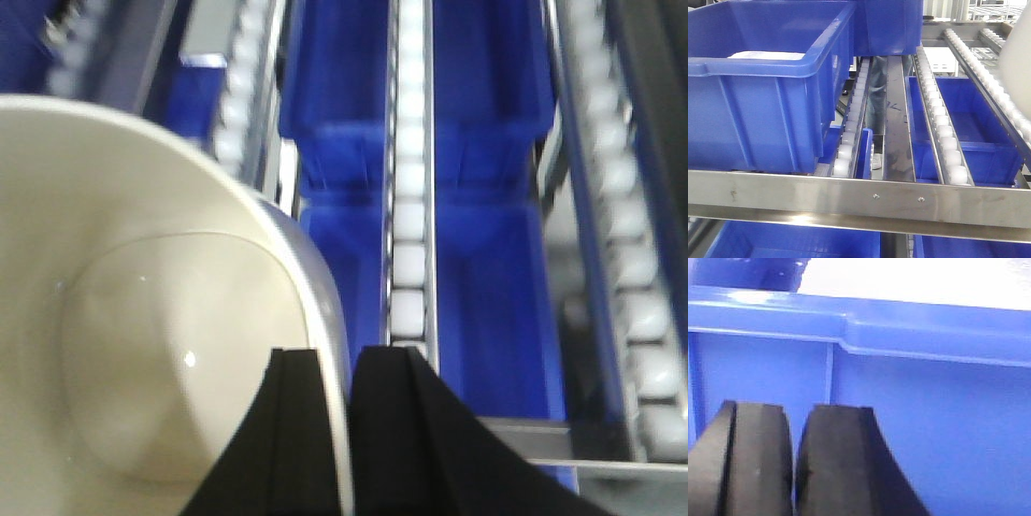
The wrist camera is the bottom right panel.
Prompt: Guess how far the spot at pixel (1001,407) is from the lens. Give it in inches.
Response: 11

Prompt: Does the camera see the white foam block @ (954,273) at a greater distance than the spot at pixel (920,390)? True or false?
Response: true

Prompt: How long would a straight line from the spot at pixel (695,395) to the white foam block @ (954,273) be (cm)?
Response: 30

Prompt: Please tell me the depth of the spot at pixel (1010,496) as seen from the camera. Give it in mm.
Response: 315

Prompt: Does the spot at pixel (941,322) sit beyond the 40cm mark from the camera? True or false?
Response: false

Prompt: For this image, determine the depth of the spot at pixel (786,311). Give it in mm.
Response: 233

